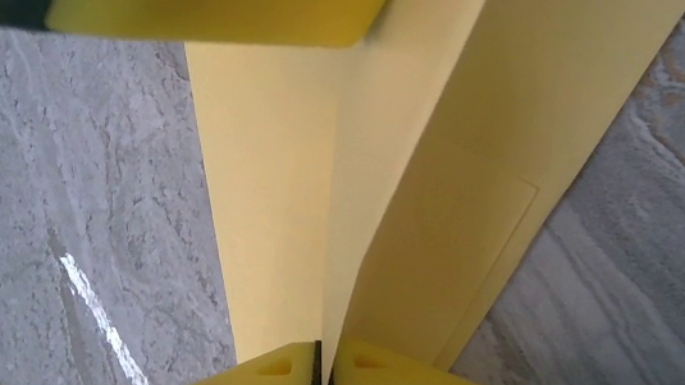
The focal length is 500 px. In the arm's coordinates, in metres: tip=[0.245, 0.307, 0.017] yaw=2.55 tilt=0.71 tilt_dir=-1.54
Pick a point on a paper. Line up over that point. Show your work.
Paper: at (419, 187)
Spot straight below the gripper: (333, 358)
Offset right in the image ≈ 0.018 m
Offset up in the image ≈ 0.033 m
Image right, in the arm's axes = (cos(yaw), sin(yaw)) = (cos(2.55), sin(2.55)) = (-0.830, 0.558)
Image up, in the arm's axes = (-sin(yaw), cos(yaw)) = (-0.558, -0.830)
Move = offset right × image right + offset up × image up = 0.018 × (-0.830, 0.558) + 0.033 × (-0.558, -0.830) = (-0.033, -0.017) m
Goal = tip + move = (0.245, 0.307) + (-0.033, -0.017) = (0.212, 0.290) m
Distance to move = √((-0.033)² + (-0.017)²) = 0.037 m
Lined up before moving (within 0.02 m)? 0.037 ≥ 0.02, so no
